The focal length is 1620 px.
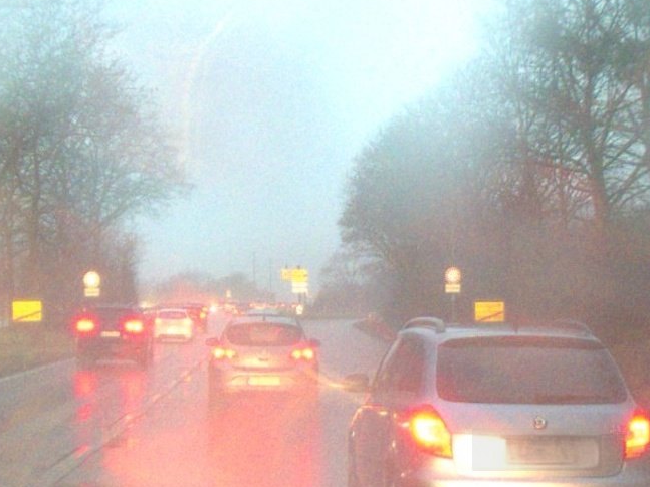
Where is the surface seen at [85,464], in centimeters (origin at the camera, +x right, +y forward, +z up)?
(-740, 4986, -652)

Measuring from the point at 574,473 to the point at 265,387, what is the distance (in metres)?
15.6

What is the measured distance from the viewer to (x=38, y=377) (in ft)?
165

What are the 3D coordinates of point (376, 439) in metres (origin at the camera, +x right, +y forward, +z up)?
(0.30, 9.49, -1.10)

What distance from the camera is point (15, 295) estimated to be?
50162mm

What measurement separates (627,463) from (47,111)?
42.4 metres

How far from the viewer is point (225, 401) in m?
24.7

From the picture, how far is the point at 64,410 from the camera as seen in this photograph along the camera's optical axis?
1976 inches

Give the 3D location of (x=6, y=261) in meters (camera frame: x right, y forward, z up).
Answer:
(-9.86, 50.14, -0.55)

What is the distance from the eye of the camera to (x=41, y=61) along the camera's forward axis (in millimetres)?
40369

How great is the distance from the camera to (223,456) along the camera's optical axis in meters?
24.7

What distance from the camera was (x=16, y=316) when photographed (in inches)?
1968

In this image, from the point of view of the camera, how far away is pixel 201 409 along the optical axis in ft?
81.0

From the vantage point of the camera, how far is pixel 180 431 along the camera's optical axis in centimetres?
2464
